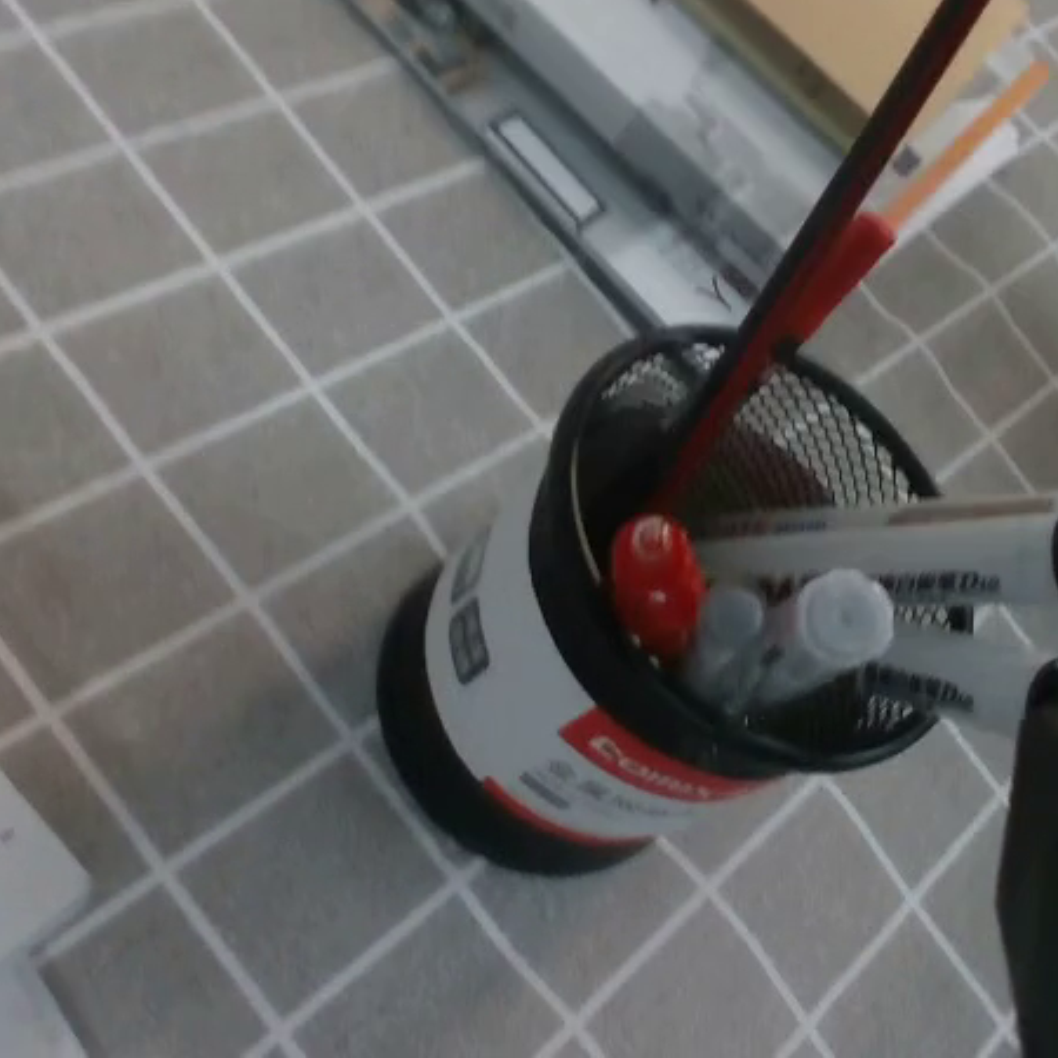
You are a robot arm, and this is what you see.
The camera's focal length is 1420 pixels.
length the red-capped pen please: 2.4 cm
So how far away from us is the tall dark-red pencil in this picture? 24.3 cm
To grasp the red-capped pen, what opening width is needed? 1.5 cm
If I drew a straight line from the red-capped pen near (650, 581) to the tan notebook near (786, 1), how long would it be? 28.8 cm
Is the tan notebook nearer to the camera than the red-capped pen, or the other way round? the red-capped pen
